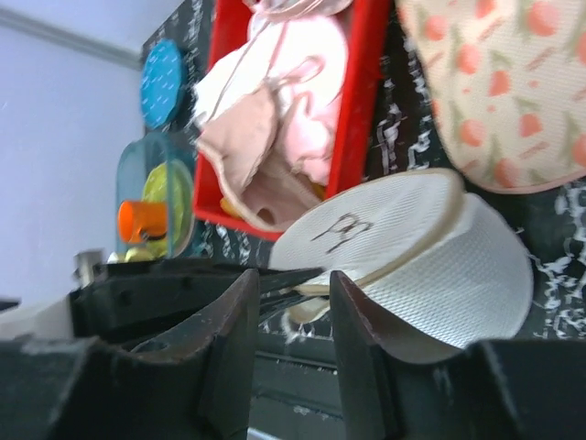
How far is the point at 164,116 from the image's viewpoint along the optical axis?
805 mm

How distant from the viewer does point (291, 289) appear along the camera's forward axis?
212 millimetres

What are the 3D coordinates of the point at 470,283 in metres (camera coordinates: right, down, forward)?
(0.110, 0.038, 0.225)

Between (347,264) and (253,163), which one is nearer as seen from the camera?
(347,264)

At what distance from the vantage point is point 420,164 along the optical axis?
409 millimetres

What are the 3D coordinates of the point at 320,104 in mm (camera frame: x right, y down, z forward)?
(28, -140, 419)

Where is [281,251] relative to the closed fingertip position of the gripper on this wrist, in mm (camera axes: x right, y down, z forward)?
(-10, 2, 135)

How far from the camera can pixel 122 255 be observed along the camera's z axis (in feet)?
2.403

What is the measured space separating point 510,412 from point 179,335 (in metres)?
0.064

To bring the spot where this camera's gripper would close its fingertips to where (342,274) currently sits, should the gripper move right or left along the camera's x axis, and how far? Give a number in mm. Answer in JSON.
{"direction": "right", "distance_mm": 18}

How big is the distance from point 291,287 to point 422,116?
29.2cm

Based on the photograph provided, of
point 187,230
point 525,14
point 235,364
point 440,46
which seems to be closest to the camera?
point 235,364

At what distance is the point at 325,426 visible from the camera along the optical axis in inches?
19.37

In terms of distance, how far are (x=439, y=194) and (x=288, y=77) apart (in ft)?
0.948

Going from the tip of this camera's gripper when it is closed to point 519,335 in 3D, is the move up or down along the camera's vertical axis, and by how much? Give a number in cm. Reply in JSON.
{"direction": "down", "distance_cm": 8.7}

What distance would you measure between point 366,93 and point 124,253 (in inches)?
23.22

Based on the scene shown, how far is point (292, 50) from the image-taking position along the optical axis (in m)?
0.434

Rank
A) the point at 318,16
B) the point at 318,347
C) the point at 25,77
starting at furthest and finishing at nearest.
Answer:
the point at 25,77, the point at 318,347, the point at 318,16

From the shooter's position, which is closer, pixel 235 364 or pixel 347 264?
pixel 235 364

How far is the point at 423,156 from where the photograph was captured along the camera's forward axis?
1.335 feet

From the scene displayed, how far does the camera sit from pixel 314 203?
1.511 feet

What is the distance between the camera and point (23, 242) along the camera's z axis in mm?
756

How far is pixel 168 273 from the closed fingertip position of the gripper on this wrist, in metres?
0.078

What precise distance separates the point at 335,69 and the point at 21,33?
0.808 metres

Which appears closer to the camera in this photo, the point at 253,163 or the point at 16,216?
the point at 253,163

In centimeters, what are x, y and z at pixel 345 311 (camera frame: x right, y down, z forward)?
(1.3, 2.4, 9.9)

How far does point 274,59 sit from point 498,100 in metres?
0.267
